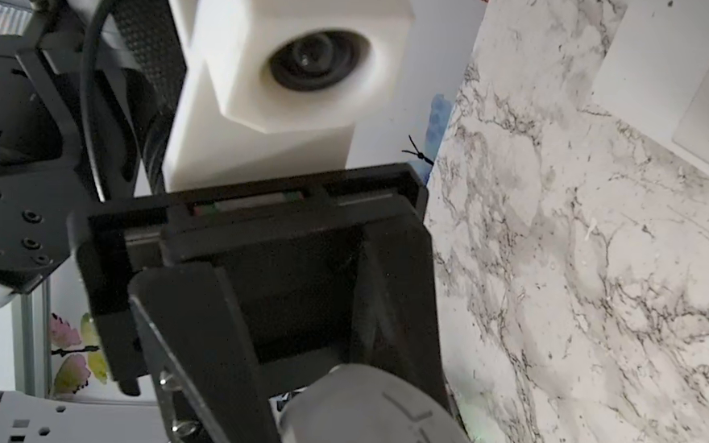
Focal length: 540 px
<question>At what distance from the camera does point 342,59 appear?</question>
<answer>The depth is 10.7 centimetres.</answer>
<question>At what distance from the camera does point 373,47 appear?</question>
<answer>The depth is 10.4 centimetres.</answer>
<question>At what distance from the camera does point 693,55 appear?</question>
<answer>The depth is 27.6 centimetres.</answer>
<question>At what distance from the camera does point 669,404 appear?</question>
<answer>The depth is 25.3 centimetres.</answer>
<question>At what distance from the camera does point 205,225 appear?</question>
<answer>The depth is 15.1 centimetres.</answer>
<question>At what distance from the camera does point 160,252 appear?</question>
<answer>The depth is 15.9 centimetres.</answer>
